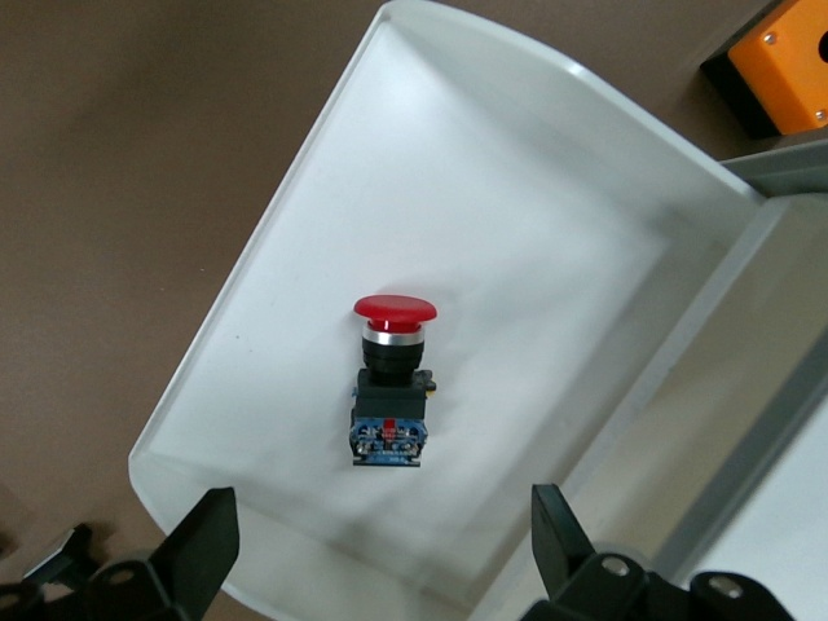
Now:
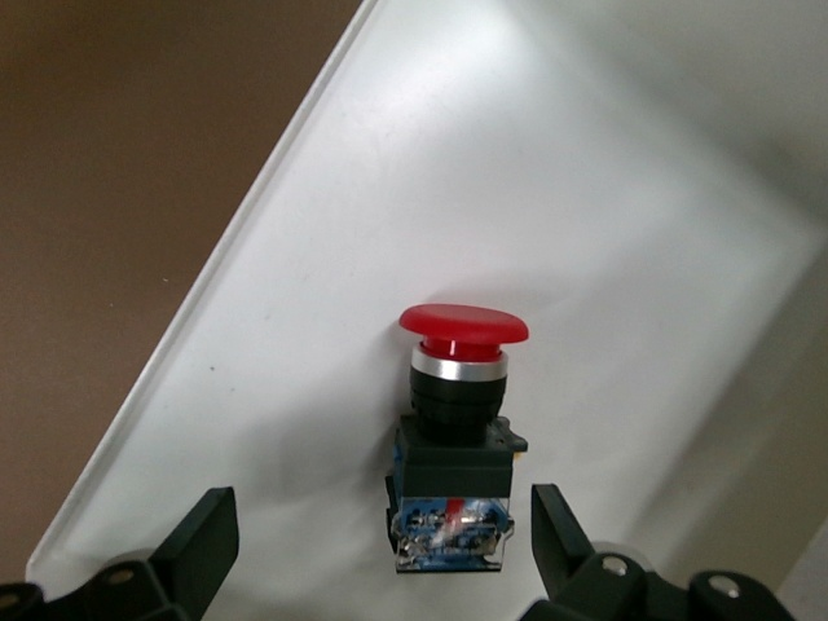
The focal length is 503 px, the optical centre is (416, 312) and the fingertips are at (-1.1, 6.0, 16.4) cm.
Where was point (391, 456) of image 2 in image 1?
[350, 393]
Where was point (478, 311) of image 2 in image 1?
[406, 299]
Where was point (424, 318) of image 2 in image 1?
[368, 306]
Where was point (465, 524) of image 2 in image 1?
[396, 435]
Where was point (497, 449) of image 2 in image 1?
[417, 389]
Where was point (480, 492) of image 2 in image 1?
[405, 415]
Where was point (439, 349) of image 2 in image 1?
[378, 326]
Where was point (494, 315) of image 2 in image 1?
[416, 302]
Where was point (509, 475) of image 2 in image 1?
[423, 405]
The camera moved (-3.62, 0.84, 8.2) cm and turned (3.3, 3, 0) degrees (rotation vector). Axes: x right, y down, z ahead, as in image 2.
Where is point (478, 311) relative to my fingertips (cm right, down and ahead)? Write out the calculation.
Same point in image 1: (406, 299)
Lens distortion: small
Corrected for the turn = (406, 299) rotated by (-3.3, -3, 0) degrees = (380, 328)
Disparity in x = 380 − 478 = -98 px
Pixels from centre = 380 − 416 = -36 px
Depth = (focal length × move right − pixels from centre × move ahead) ÷ disparity = (503 × (-3.62) − (-36) × 8.2) ÷ (-98) = (-1820.86 − (-295.2)) ÷ (-98) = -1525.66 ÷ (-98) = 15.6 cm
Right of the camera = (x − centre x) × depth ÷ focal length = (478 − 416) × 15.6 ÷ 503 = 1.9 cm
Down from the camera = (y − centre y) × depth ÷ focal length = (311 − 312) × 15.6 ÷ 503 = 0.0 cm
From the fingertips = (right, down, depth) − fingertips = (1.9, 0.0, 15.6) − (-1.1, 6.0, 16.4) = (3.0, -6.0, -0.8) cm
Between the fingers? no
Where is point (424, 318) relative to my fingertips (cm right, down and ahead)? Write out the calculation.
Same point in image 1: (368, 306)
Lens distortion: small
Corrected for the turn = (368, 306) rotated by (-3.3, -3, 0) degrees = (341, 335)
Disparity in x = 341 − 424 = -83 px
Pixels from centre = 341 − 416 = -75 px
Depth = (focal length × move right − pixels from centre × move ahead) ÷ disparity = (503 × (-3.62) − (-75) × 8.2) ÷ (-83) = (-1820.86 − (-615)) ÷ (-83) = -1205.86 ÷ (-83) = 14.5 cm
Right of the camera = (x − centre x) × depth ÷ focal length = (424 − 416) × 14.5 ÷ 503 = 0.2 cm
Down from the camera = (y − centre y) × depth ÷ focal length = (318 − 312) × 14.5 ÷ 503 = 0.2 cm
From the fingertips = (right, down, depth) − fingertips = (0.2, 0.2, 14.5) − (-1.1, 6.0, 16.4) = (1.3, -5.8, -1.9) cm
Between the fingers? no
